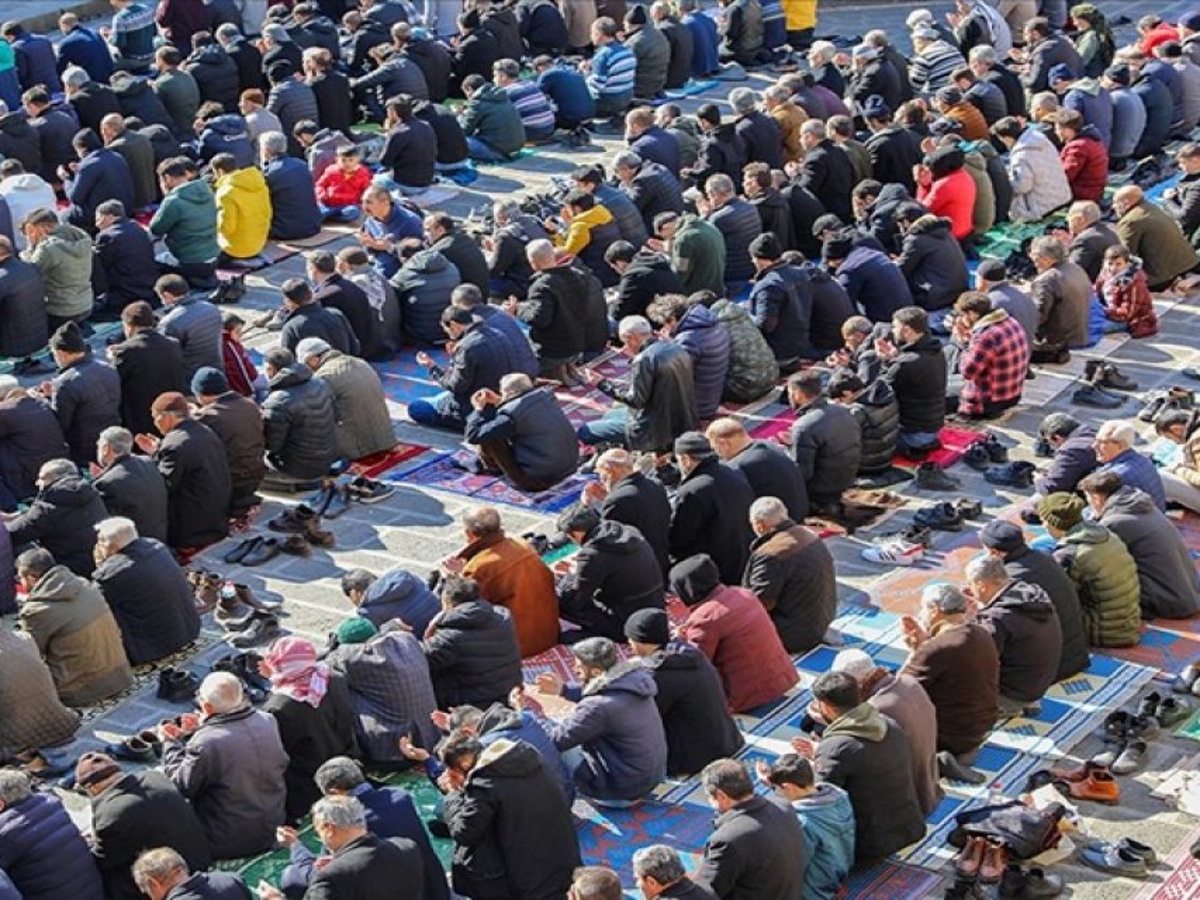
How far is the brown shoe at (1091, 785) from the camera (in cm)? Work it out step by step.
Opposite edges: (1068, 783), (1120, 789)
Actual size parallel to the image plane ≈ 30.0 cm
Size in pixels = √((1120 − 1068)² + (789 − 783)²) = 52 px
Focal length ≈ 2620 px
Distance = focal length × actual size / size in pixels = 2620 × 30.0 / 52 = 1511.5 cm
